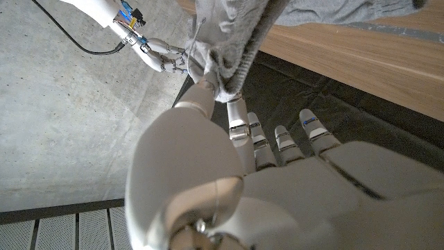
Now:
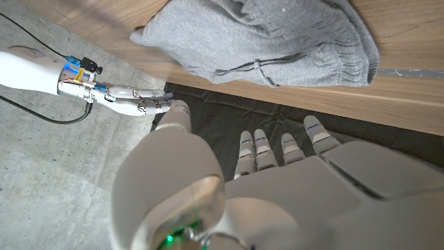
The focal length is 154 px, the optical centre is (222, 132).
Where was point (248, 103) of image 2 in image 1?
[291, 69]
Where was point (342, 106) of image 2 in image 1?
[405, 91]
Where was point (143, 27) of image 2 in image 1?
out of view
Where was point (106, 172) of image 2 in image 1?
[144, 106]
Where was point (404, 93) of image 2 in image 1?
out of view
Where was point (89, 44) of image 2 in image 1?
out of view
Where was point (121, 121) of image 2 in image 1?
hidden
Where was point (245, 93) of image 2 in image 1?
[292, 56]
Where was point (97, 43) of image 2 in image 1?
out of view
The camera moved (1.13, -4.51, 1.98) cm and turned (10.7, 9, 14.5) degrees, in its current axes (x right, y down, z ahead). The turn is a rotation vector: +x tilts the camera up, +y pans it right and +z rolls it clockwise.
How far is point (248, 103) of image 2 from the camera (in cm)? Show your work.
Same point in image 1: (291, 69)
Lens distortion: small, but non-square pixels can throw off triangulation
Depth by eye: about 65.2 cm
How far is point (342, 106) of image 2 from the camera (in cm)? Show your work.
Same point in image 1: (405, 91)
Lens distortion: small
Without the rotation = (405, 91) rotated by (-10.7, -9, -14.5) degrees = (340, 91)
Disparity in y = 91 - 106 = -15 px
Pixels from centre = 91 - 132 = -41 px
Depth = (focal length * move down - pixels from centre * move ahead) / disparity = (154 * (-4.51) - (-41) * 1.98) / (-15) = (-694.54 - (-81.18)) / (-15) = -613.36 / (-15) = 40.9 cm
